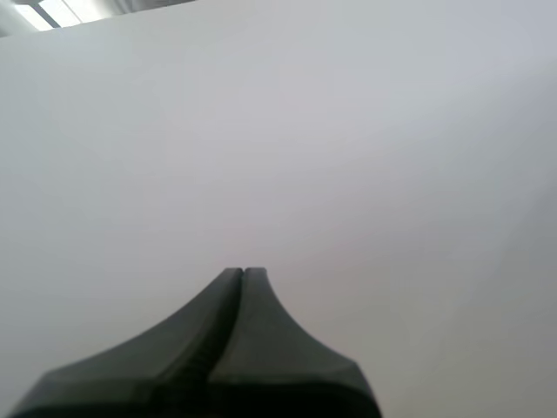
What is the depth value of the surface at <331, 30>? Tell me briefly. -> Approximately 43.6cm.
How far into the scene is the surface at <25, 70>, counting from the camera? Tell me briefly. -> 40.7cm, roughly.
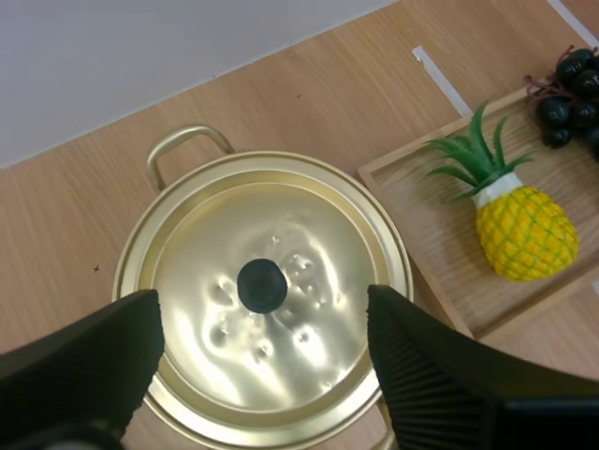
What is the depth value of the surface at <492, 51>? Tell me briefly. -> Approximately 35.8cm.
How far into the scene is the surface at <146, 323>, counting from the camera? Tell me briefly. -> 11.1cm, roughly.
